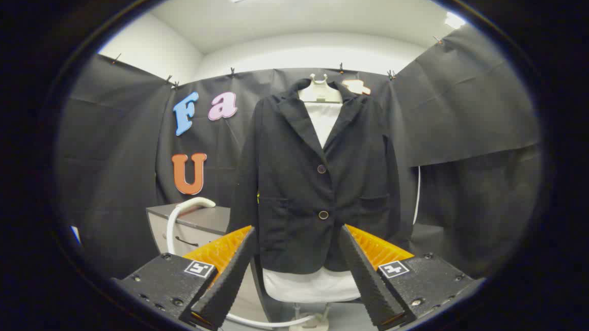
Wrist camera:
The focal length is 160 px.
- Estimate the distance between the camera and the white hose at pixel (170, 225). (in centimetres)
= 38.8
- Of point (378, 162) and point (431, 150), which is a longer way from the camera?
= point (431, 150)
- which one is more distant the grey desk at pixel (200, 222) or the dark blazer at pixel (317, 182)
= grey desk
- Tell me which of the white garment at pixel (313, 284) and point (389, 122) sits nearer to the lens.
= white garment at pixel (313, 284)
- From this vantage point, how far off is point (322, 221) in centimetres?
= 36.3
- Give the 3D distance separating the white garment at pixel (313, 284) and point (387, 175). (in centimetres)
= 41.0
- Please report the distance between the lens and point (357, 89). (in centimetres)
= 94.4
